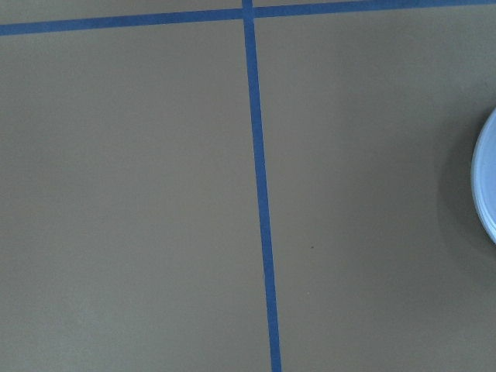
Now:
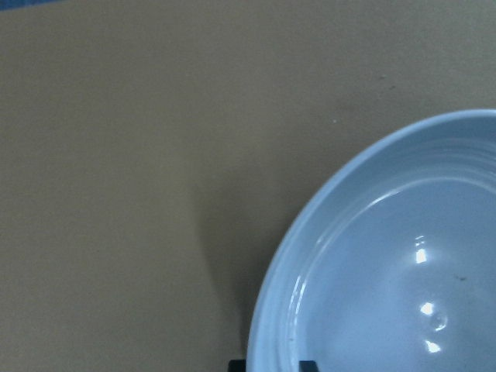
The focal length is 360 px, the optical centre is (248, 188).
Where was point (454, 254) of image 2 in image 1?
out of view
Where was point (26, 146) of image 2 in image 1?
[376, 94]
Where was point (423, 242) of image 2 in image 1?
out of view
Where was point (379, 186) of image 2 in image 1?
out of view
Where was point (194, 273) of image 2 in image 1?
[427, 156]
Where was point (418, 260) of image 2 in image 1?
out of view
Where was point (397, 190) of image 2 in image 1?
out of view
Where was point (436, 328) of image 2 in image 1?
out of view
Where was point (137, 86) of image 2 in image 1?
[419, 78]
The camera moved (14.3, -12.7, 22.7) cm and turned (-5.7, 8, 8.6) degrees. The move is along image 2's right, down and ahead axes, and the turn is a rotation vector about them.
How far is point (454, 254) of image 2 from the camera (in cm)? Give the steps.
In image 1: out of view, so can't triangulate
Estimated depth ≈ 16.7 cm
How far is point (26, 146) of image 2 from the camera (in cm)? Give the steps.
In image 1: (376, 94)
Lens distortion: small
With the camera's turn undone = (376, 94) rotated by (5.7, -8, -8.6) degrees = (307, 44)
Parallax in x = 307 - 26 = 281 px
Pixels from centre = 307 - 248 = 59 px
Depth = (focal length · move right - pixels from centre · move ahead) / parallax = (360 · 14.3 - 59 · 22.7) / 281 = (5148 - 1339.3) / 281 = 3808.7 / 281 = 13.6 cm
